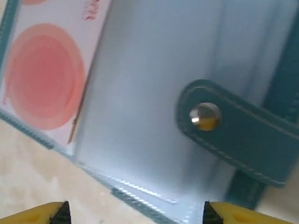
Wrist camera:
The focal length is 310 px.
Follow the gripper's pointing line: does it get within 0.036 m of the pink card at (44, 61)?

no

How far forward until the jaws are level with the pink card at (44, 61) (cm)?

8.5 cm

